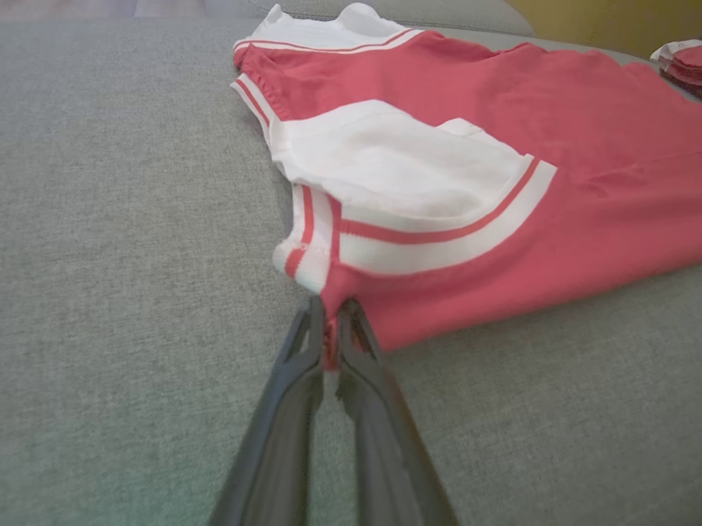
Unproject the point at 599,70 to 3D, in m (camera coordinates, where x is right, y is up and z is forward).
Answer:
(0.227, 0.176, 0.336)

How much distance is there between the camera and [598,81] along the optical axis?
0.32 metres

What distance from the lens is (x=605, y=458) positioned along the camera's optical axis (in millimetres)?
133

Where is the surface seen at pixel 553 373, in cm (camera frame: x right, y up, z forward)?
(8.2, -4.5, 14.6)

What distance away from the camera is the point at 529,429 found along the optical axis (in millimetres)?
132

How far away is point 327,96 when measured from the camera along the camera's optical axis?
22.0 centimetres

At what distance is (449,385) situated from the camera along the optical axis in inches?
5.24

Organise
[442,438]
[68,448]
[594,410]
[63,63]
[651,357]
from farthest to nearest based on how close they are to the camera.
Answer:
[63,63], [651,357], [594,410], [442,438], [68,448]

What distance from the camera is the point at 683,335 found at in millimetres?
174

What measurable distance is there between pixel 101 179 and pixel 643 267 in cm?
26.2

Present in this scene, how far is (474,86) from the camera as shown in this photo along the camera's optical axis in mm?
261

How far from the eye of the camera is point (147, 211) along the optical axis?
0.15 m

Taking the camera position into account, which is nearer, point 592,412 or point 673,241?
point 592,412

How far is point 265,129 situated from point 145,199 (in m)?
0.07

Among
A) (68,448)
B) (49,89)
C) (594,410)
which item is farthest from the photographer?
(49,89)

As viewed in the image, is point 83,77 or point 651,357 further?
point 83,77

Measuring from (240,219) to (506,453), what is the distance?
0.452 feet

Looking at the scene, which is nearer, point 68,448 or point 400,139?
point 68,448

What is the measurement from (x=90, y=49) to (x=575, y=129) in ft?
1.11

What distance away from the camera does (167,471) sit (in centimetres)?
9.8

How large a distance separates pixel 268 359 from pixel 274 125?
12.3cm

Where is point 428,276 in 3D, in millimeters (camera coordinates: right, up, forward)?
(27, -5, 125)

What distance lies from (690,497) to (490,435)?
8.8cm
